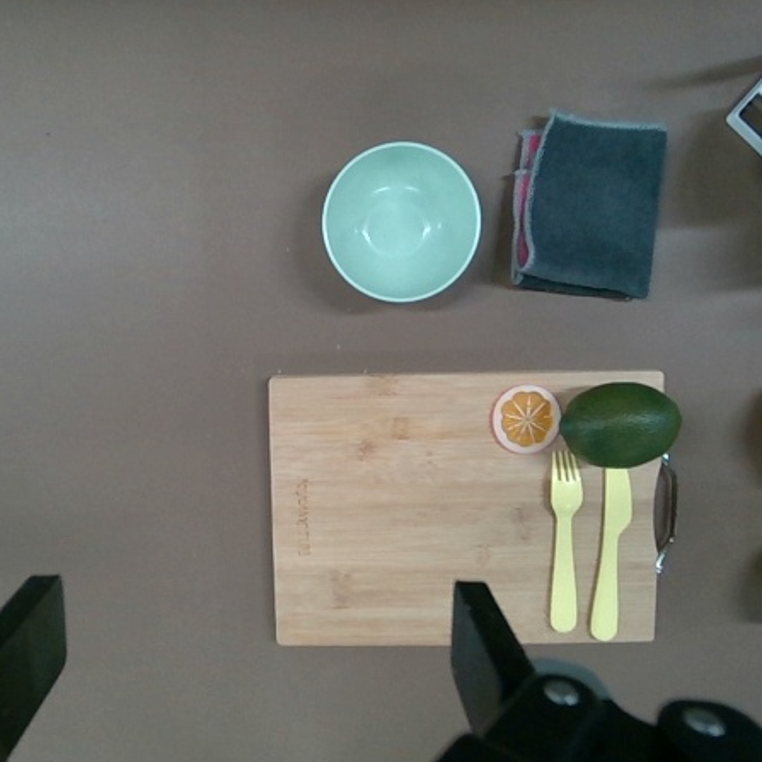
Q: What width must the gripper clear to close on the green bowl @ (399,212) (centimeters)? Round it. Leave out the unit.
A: 12
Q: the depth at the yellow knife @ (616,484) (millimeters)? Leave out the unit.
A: 550
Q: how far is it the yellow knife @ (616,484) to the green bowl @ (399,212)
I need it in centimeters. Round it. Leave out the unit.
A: 29
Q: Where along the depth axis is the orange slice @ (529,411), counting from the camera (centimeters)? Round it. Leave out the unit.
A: 55
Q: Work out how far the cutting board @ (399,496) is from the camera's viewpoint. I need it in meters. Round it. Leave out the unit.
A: 0.56
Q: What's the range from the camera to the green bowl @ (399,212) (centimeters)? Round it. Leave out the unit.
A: 54
